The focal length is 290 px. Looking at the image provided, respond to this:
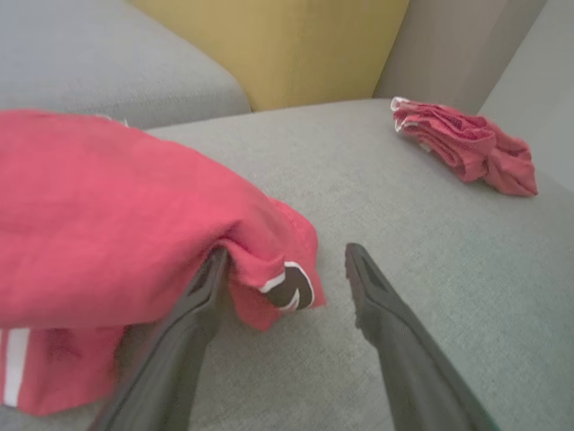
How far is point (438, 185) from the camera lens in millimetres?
334

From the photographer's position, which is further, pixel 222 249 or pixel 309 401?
pixel 309 401

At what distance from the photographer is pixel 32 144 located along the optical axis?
0.097m

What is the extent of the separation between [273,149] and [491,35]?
0.550 m

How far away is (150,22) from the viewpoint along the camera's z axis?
72.0 centimetres

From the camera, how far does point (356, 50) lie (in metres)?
0.590

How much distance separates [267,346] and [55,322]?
10.3 centimetres

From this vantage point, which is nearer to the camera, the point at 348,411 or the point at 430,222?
the point at 348,411

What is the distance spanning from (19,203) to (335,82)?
24.29 inches

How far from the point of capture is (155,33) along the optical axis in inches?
25.54

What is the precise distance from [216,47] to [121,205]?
27.30 inches

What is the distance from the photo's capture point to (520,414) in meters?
0.170

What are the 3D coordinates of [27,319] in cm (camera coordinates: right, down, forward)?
(-7.9, 3.1, 8.4)

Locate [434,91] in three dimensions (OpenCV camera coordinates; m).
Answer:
(0.333, -0.279, 0.664)

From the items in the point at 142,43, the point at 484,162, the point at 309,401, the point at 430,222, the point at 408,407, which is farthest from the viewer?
the point at 142,43

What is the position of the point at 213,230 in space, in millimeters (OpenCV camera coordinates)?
(-24, 5, 97)

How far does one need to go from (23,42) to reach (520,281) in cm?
72.9

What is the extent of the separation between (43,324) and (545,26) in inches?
39.32

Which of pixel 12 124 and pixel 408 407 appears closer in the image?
pixel 408 407

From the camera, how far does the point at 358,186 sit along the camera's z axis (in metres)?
0.292

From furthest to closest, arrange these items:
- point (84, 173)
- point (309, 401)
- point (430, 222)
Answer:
point (430, 222), point (309, 401), point (84, 173)

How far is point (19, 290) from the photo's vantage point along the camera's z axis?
8.3cm

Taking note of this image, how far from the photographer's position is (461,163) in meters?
0.339
